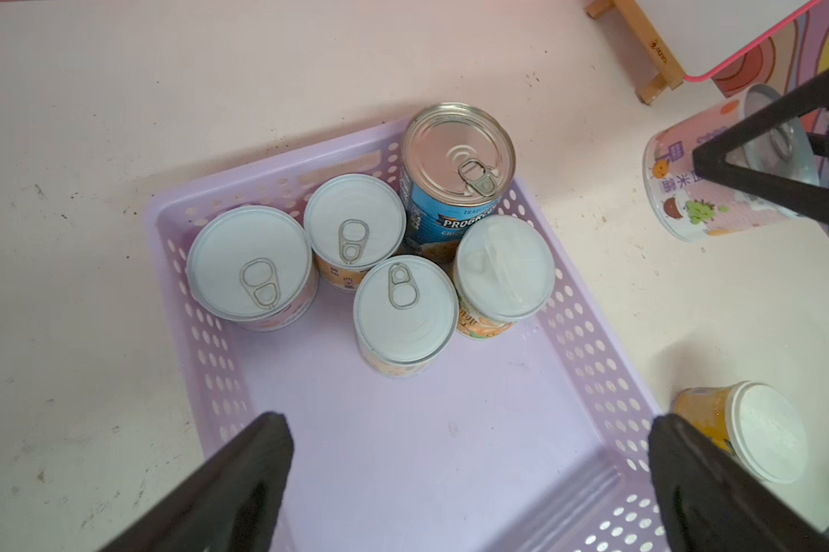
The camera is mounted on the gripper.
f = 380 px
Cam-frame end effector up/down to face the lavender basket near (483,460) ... down
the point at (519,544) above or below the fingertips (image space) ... below
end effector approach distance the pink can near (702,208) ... 0.150m
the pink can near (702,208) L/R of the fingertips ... right
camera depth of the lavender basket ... 0.296m
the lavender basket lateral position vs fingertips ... right 0.012m
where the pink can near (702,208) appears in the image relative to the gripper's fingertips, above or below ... above
